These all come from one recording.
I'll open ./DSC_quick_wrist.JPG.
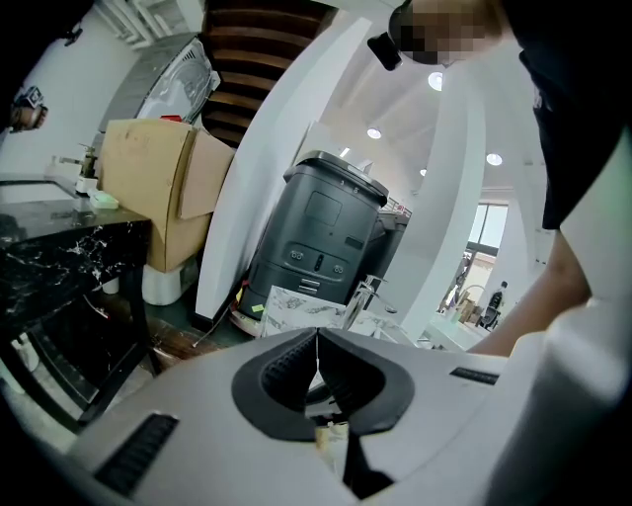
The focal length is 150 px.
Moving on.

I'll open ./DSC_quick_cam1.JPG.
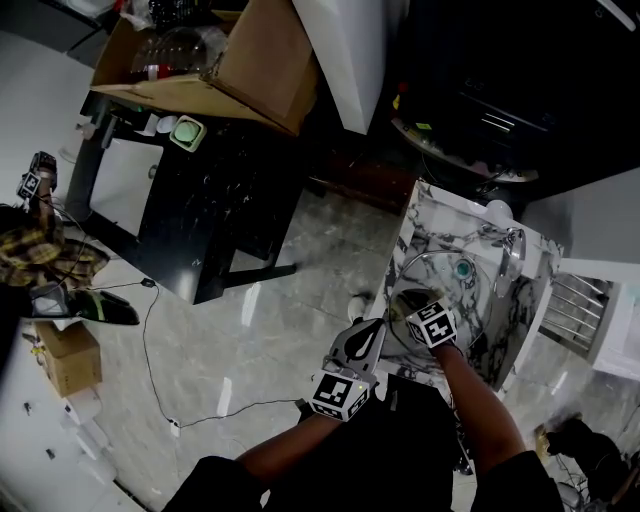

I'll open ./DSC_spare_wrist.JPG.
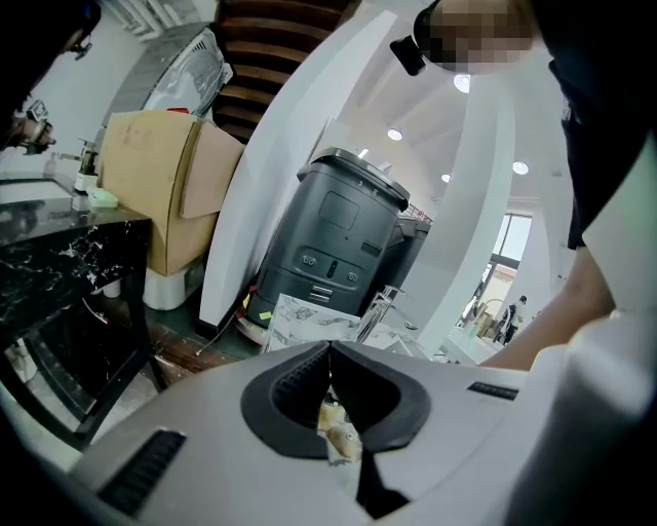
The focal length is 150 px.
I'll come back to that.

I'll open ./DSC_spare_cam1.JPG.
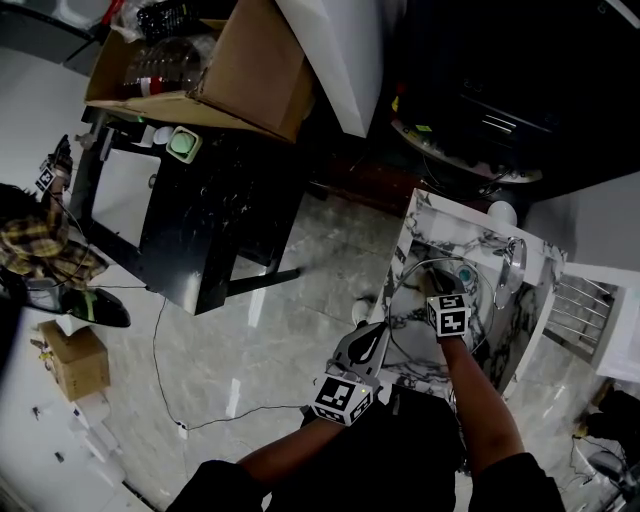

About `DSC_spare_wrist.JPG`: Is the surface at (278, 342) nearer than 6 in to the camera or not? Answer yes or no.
no
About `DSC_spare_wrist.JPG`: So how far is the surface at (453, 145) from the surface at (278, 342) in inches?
264.7 in
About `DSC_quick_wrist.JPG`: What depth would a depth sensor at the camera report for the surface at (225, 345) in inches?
23.8 in
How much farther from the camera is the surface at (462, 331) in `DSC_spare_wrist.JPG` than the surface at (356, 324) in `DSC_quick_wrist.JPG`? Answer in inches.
15.1 in
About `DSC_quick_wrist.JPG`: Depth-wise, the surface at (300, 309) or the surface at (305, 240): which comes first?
the surface at (300, 309)
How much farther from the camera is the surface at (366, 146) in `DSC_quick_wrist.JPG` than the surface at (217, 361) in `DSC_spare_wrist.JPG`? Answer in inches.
146.2 in
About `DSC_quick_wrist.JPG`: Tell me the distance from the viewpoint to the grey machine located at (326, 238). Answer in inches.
28.0 in
